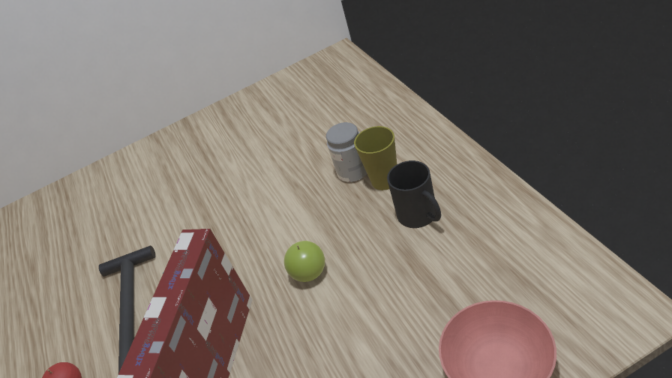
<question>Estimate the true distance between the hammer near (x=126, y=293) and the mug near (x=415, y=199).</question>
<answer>57.5 cm</answer>
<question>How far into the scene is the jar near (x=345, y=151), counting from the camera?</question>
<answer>116.8 cm</answer>
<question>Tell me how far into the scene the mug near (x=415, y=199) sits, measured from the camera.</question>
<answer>105.0 cm</answer>
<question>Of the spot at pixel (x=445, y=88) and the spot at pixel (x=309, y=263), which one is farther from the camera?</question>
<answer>The spot at pixel (x=445, y=88)</answer>
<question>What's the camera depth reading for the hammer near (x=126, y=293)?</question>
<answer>113.2 cm</answer>
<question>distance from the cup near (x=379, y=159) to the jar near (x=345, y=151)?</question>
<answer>8.1 cm</answer>
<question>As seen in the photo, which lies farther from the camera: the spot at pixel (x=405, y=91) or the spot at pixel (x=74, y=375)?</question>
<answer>The spot at pixel (x=405, y=91)</answer>
